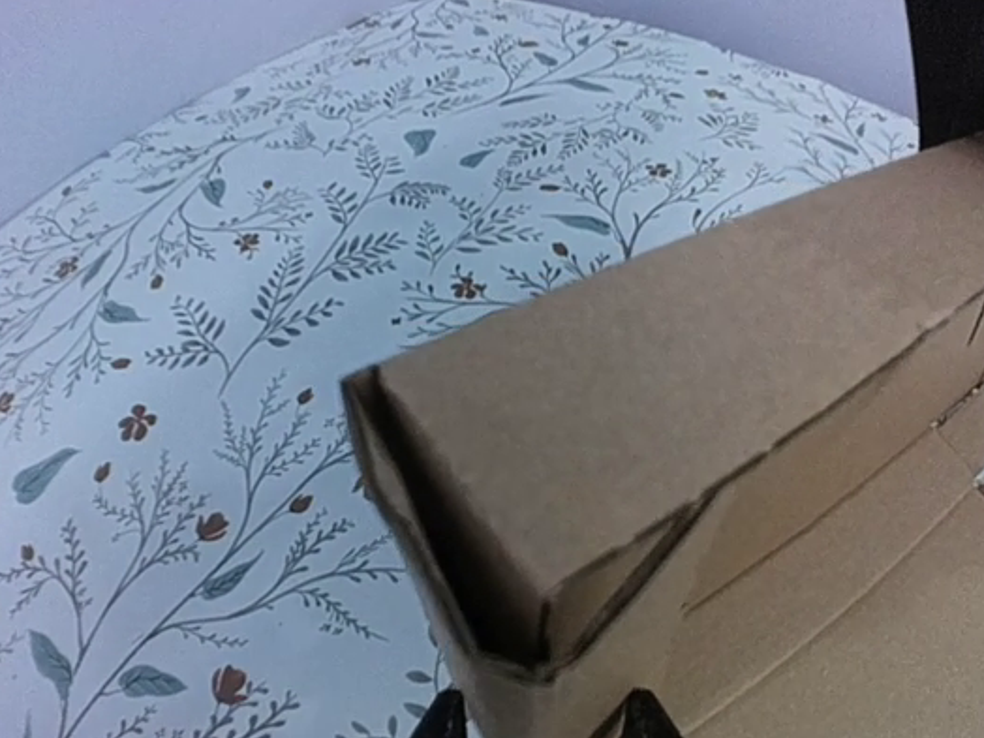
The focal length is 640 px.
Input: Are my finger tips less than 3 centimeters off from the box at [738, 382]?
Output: No.
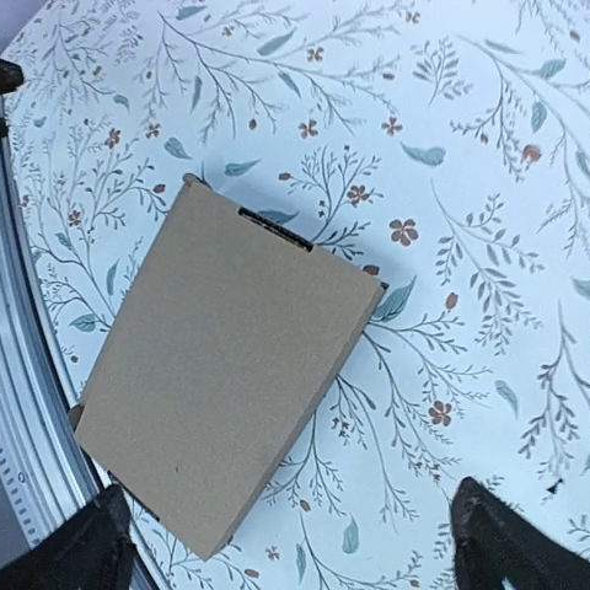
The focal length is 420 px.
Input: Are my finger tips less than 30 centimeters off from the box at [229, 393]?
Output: Yes.
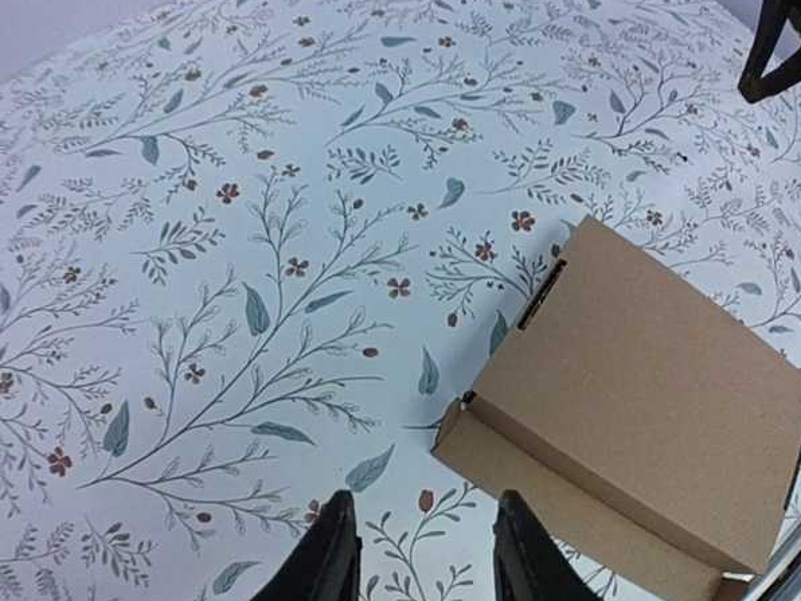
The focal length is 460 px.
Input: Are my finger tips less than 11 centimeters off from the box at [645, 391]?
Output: No.
